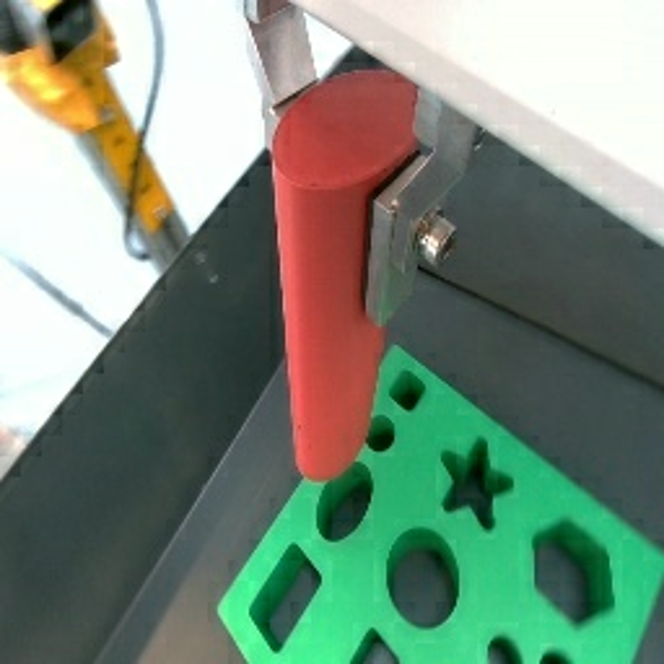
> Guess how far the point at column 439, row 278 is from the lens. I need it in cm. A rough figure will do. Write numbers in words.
Forty-seven centimetres.
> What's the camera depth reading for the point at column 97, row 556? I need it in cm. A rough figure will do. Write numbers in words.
Thirty-five centimetres.
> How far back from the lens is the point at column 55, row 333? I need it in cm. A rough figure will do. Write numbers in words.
Thirty-six centimetres.
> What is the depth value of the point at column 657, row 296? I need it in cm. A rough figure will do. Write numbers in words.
Thirty-five centimetres.
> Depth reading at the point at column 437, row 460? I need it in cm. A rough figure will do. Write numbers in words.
Thirty-three centimetres.
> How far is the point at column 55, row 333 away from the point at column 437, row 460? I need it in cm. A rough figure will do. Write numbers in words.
Thirty-five centimetres.
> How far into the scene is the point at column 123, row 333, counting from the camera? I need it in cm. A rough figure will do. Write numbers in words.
Thirty-four centimetres.
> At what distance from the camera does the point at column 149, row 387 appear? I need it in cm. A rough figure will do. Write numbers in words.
Thirty-six centimetres.
